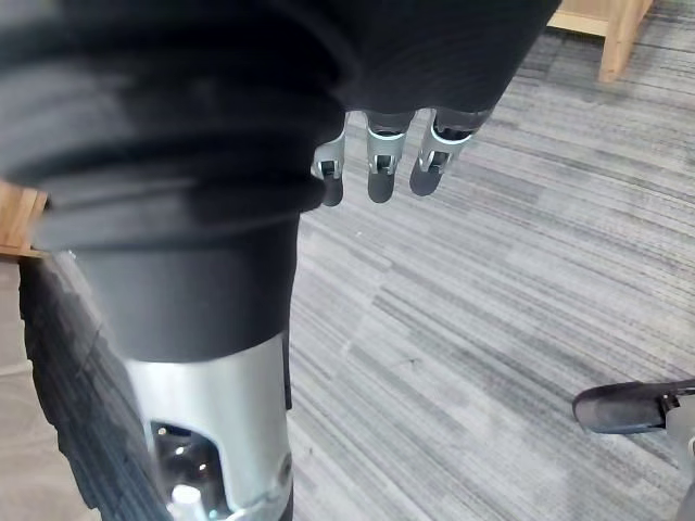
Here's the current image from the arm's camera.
Point [575, 39] sits 58.7 cm from the camera.
From the camera's viewpoint, the farther of point [557, 138] and point [130, 341] is point [557, 138].
The vector from point [525, 101] to point [575, 39] has a length of 12.6 cm.
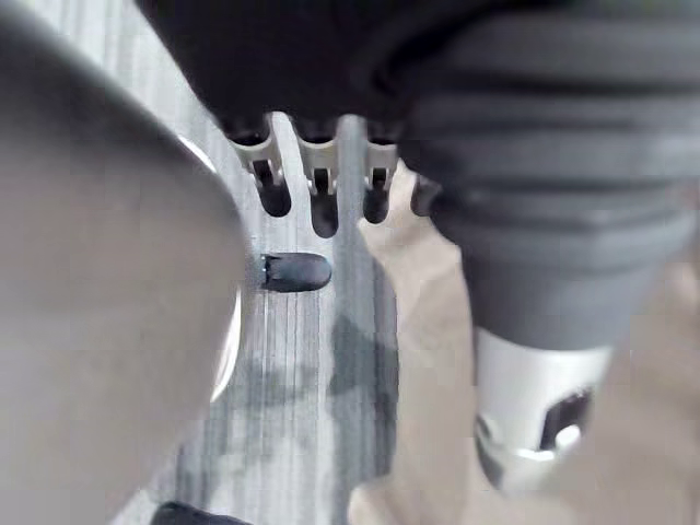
Point [465, 260] sits 6.5 cm from the camera.
From the camera's viewpoint, the farther of point [31, 245] and point [307, 371] is point [307, 371].
The vector from point [465, 260] to point [341, 419] has a length of 59.9 cm.
